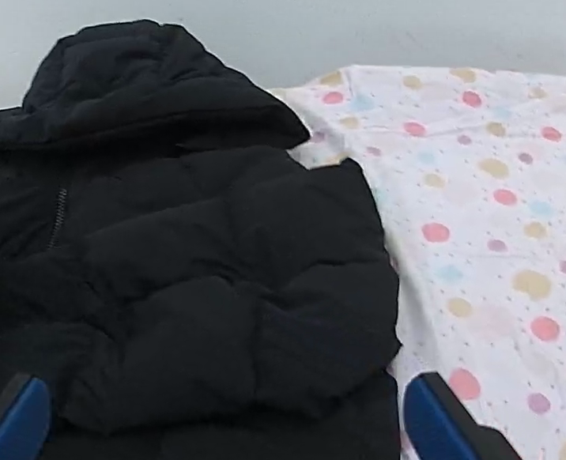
At what distance from the camera does pixel (41, 179) appear? (Unit: centimeters) No need to be exact. Pixel (41, 179) sits about 42 centimetres away.
At what distance from the camera does pixel (225, 328) appear? (Unit: centimeters) No need to be exact. Pixel (225, 328) sits about 27 centimetres away.
At what distance from the camera does pixel (459, 353) appear? (Unit: centimeters) No need to be exact. Pixel (459, 353) sits about 32 centimetres away.
At what distance from the camera does pixel (186, 365) appear? (Unit: centimeters) No need to be exact. Pixel (186, 365) sits about 26 centimetres away.
At what distance from the camera does pixel (64, 450) appear? (Unit: centimeters) No need to be exact. Pixel (64, 450) sits about 23 centimetres away.
